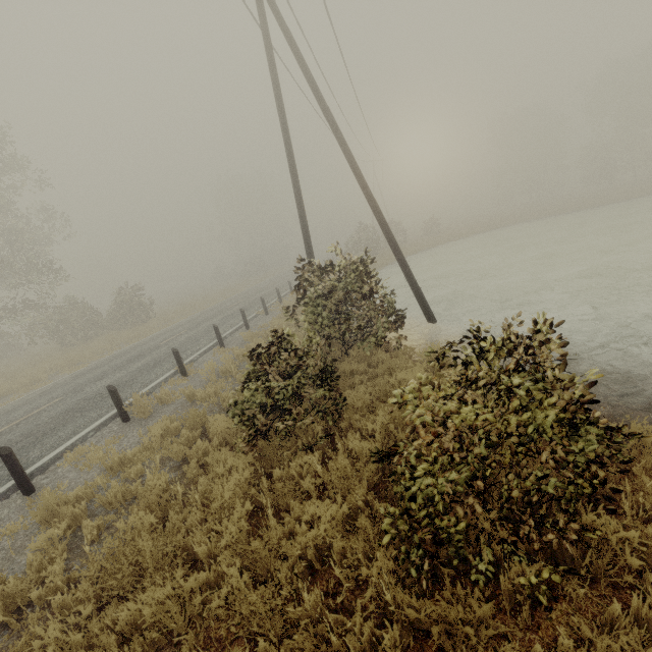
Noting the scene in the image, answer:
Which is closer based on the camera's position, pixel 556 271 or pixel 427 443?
pixel 427 443

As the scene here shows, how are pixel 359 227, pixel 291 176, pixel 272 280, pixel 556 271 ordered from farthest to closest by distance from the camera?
1. pixel 272 280
2. pixel 359 227
3. pixel 556 271
4. pixel 291 176

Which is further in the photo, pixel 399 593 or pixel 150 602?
pixel 150 602

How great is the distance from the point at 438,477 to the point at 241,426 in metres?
3.51

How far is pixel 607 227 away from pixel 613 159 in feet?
88.6

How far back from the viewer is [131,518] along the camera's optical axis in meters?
4.32

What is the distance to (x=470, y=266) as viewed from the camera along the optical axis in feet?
63.2

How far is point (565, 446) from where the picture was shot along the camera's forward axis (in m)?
2.80

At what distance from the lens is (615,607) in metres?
2.44

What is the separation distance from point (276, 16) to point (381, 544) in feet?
41.3

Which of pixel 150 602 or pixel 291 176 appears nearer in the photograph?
pixel 150 602

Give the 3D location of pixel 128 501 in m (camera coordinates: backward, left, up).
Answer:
(-5.41, 3.27, -2.92)

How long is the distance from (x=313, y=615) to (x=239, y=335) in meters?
12.7

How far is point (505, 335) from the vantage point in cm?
363

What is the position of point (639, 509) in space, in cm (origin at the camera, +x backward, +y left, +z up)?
(-331, -318, -187)

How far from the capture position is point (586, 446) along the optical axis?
8.75 feet

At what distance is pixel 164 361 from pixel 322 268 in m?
8.64

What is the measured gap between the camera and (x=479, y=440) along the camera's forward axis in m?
2.85

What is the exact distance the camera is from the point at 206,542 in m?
4.07

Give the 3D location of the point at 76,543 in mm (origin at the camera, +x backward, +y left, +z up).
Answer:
(-4754, 3632, -3172)

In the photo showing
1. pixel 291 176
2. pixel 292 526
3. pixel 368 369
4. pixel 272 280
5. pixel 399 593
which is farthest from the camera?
pixel 272 280

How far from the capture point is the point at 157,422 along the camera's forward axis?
7508 mm
